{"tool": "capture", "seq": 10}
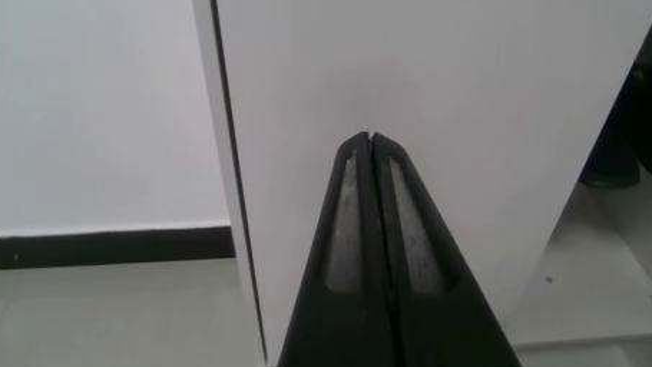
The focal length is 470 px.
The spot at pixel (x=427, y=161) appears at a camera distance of 0.303 m.
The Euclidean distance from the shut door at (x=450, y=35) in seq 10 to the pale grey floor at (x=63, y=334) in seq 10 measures 0.691 m.
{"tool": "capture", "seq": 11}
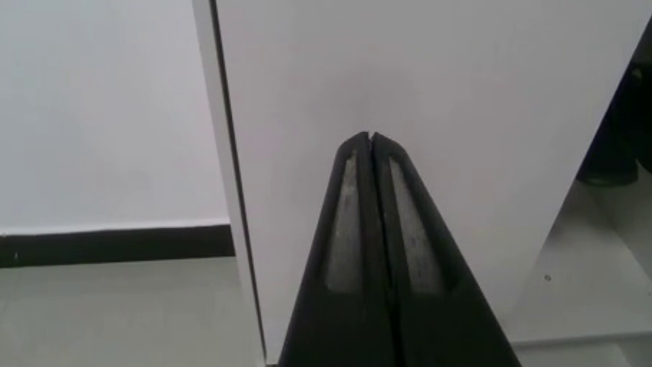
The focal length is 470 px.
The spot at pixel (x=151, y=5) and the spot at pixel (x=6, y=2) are 0.154 m apart.
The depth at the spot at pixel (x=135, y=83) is 0.574 m.
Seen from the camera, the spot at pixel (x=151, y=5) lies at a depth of 0.513 m.
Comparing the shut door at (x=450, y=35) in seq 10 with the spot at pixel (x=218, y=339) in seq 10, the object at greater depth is the spot at pixel (x=218, y=339) in seq 10.
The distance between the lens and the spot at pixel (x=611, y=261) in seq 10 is 0.616 m.
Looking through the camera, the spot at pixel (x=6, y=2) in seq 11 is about 0.504 m away.
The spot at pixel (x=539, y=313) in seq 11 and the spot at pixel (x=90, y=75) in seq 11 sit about 0.614 m from each other.
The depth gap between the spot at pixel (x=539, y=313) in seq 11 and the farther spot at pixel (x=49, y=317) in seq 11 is 0.133 m.
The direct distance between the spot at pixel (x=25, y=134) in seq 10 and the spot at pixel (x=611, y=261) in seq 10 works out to 0.790 m.
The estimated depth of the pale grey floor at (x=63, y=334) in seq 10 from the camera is 0.683 m.
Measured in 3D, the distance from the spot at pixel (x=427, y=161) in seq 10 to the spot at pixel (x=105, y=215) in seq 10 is 0.572 m.
